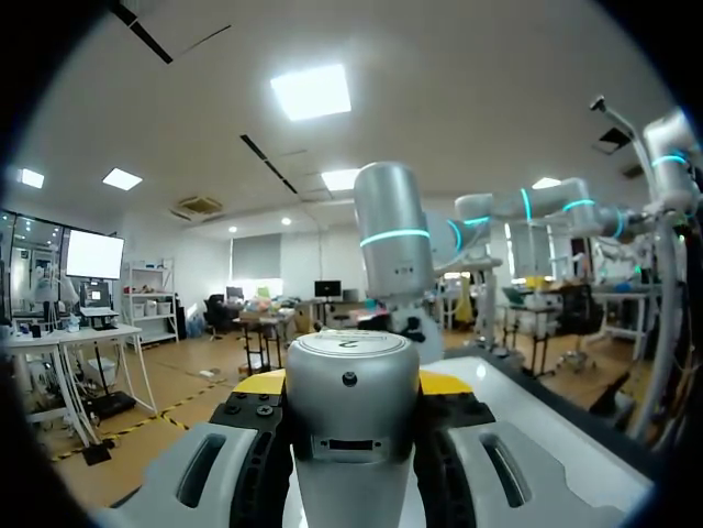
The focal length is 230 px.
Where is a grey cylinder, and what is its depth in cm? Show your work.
Position in the image: (391, 222)
Endpoints: (360, 235), (425, 225)
Span in the image = √((425 − 360)² + (235 − 225)²) = 66 px
Real span ≈ 9.2 cm
Depth = focal length × real span ÷ span in the image = 230 × 9.2 ÷ 66 = 32.1 cm
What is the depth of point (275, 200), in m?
3.917
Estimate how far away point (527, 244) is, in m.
3.933
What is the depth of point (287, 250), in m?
5.095
